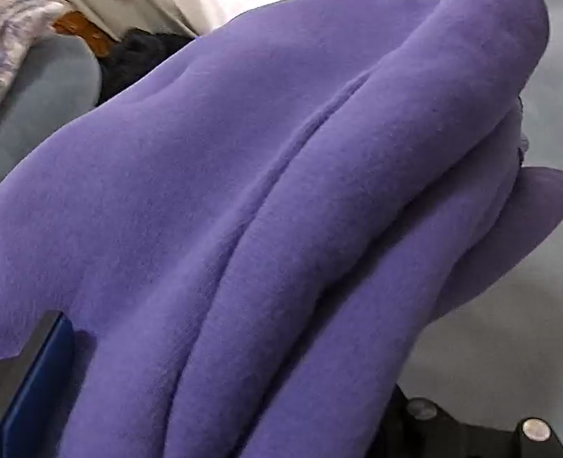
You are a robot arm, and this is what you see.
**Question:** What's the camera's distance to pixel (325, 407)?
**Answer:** I'd estimate 0.073 metres.

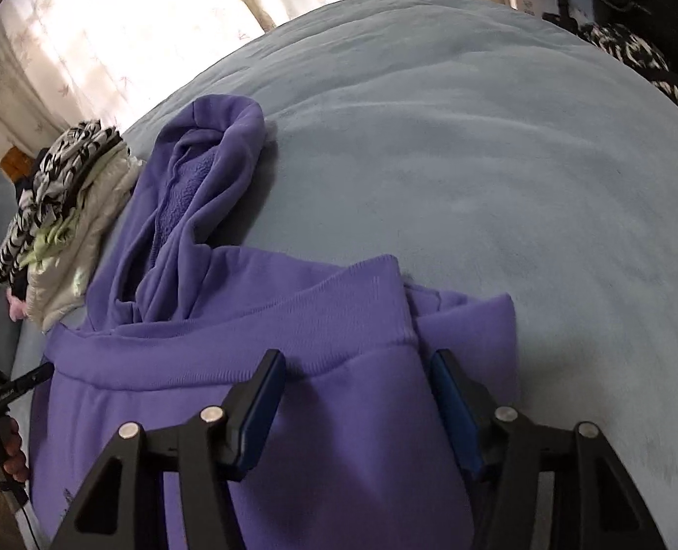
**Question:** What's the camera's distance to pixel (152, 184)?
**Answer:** I'd estimate 0.309 metres.

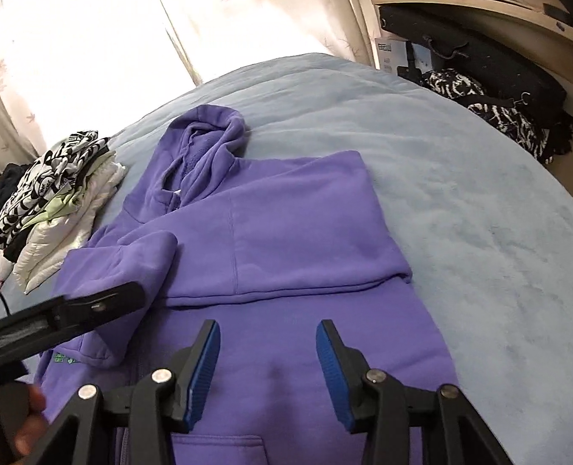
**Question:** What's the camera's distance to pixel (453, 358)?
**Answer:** I'd estimate 0.140 metres.

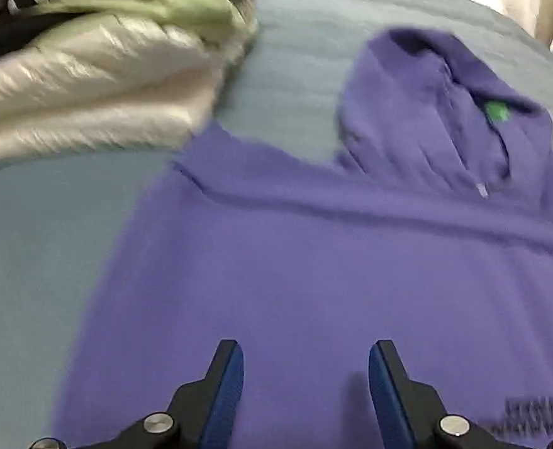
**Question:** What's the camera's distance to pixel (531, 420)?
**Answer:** I'd estimate 0.128 metres.

